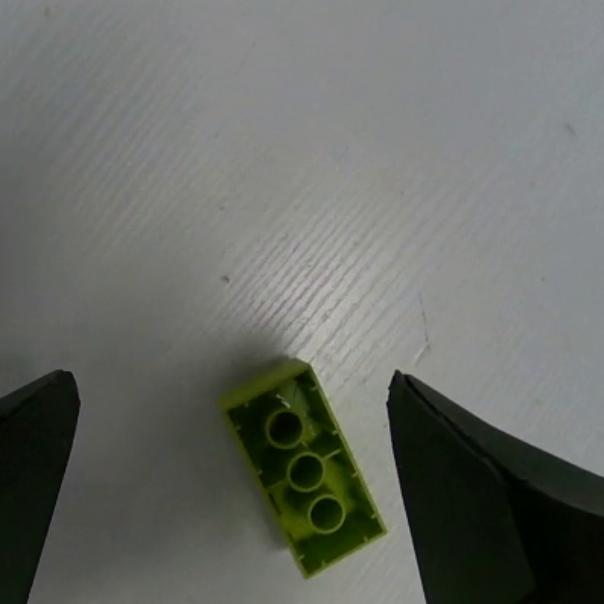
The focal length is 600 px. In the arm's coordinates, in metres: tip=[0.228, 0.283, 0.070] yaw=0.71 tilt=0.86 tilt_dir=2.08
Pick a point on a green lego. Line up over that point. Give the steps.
Green lego: pixel (280, 417)
Where the gripper would land: (200, 361)
Offset right in the picture ≈ 0.024 m
Offset up in the picture ≈ -0.017 m
Picture right, in the arm's axes = (cos(yaw), sin(yaw)) = (cos(0.71), sin(0.71)) = (0.758, 0.652)
Picture up, in the arm's axes = (-sin(yaw), cos(yaw)) = (-0.652, 0.758)
Move = offset right × picture right + offset up × picture up = 0.024 × (0.758, 0.652) + (-0.017) × (-0.652, 0.758) = (0.029, 0.003) m
New position = tip + move = (0.228, 0.283) + (0.029, 0.003) = (0.257, 0.286) m
Length of the move = √(0.029² + 0.003²) = 0.029 m
Already lined up (within 0.02 m)? 0.029 ≥ 0.02, so no
